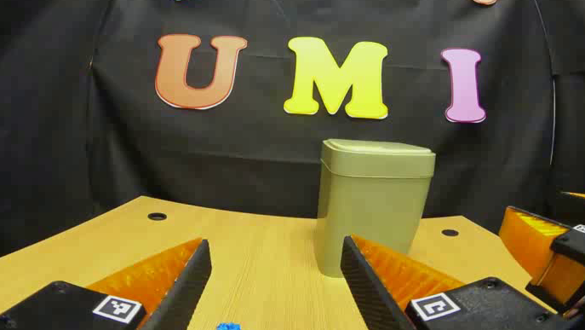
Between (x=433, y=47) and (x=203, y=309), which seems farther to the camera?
(x=433, y=47)

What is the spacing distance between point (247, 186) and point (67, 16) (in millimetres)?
886

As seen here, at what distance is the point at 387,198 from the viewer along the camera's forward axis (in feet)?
1.355

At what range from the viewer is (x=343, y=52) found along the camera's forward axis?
77.9 cm

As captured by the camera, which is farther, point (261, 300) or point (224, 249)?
point (224, 249)

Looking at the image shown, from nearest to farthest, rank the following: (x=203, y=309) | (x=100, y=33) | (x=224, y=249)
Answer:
(x=203, y=309) < (x=224, y=249) < (x=100, y=33)

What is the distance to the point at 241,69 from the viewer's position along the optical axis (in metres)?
0.763

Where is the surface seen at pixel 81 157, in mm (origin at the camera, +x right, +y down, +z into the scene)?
(-699, -2, 708)

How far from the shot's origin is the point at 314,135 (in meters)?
0.799

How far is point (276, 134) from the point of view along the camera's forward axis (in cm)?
78.9

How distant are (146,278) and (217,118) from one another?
0.723 metres

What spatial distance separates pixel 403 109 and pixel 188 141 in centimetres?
68.1

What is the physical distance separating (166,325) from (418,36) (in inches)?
40.44

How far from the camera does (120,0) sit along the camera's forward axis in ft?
2.240

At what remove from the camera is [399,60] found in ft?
2.580

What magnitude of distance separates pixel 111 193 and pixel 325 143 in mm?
741

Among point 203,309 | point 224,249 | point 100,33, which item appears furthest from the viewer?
point 100,33

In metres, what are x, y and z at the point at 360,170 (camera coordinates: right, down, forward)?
(0.103, 0.012, 0.405)

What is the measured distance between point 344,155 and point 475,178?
2.109 feet

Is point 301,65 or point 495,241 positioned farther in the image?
point 301,65

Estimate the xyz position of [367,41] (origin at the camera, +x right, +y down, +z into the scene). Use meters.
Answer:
(0.251, -0.447, 0.776)

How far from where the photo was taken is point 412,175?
15.82 inches

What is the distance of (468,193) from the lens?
771mm
